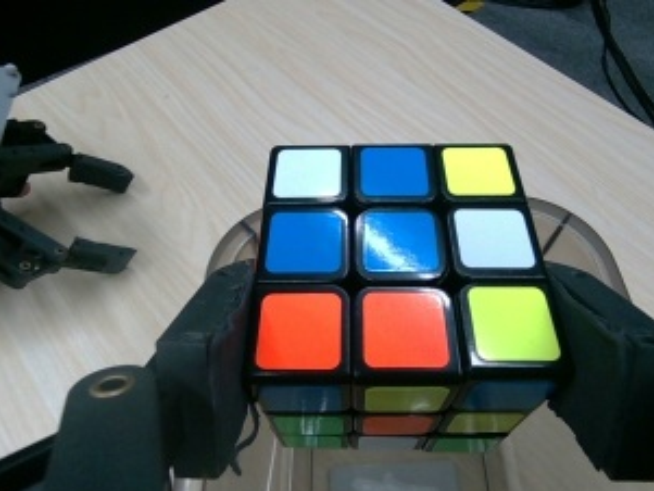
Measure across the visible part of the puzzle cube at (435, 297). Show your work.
True span ≈ 5.4 cm
Endpoints: (255, 297), (550, 297)
Apparent span = 550 - 255 = 295 px
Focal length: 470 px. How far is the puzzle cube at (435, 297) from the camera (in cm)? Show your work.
Depth = focal length · true span / apparent span = 470 · 5.4 / 295 = 8.6 cm
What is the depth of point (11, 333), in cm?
31.0
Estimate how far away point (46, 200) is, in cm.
36.5
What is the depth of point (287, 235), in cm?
9.4
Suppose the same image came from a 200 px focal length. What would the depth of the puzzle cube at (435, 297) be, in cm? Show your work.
Depth = focal length · true span / apparent span = 200 · 5.4 / 295 = 3.7 cm
